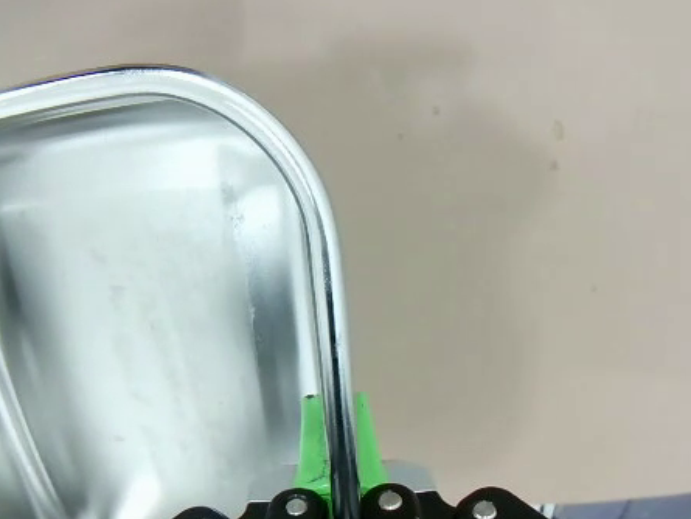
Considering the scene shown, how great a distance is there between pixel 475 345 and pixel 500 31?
0.204 metres

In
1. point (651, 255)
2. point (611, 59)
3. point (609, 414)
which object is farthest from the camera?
point (609, 414)

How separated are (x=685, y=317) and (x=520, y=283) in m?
0.135

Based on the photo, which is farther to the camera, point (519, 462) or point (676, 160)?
point (519, 462)

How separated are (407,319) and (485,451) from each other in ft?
0.401

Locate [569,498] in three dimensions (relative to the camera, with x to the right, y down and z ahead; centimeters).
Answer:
(18.2, 18.9, 40.0)

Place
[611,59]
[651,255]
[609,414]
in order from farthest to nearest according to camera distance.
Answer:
[609,414] → [651,255] → [611,59]

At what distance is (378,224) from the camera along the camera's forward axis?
350mm

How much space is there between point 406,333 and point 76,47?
292 mm

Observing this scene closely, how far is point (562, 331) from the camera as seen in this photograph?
0.363 metres

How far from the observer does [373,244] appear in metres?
0.354

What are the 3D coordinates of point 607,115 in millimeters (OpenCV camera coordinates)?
(166, -93, 324)

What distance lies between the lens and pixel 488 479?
0.397 meters

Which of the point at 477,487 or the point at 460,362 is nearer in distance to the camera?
the point at 460,362

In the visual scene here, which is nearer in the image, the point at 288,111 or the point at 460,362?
the point at 288,111

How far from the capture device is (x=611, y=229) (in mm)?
343

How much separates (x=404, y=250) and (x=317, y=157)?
0.080 meters

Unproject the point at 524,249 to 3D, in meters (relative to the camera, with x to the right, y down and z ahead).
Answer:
(0.115, -0.008, 0.350)

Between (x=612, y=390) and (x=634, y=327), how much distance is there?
0.051m

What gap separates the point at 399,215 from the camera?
13.70 inches

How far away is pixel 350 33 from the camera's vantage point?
319 millimetres

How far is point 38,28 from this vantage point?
322 millimetres

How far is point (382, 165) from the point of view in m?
0.340
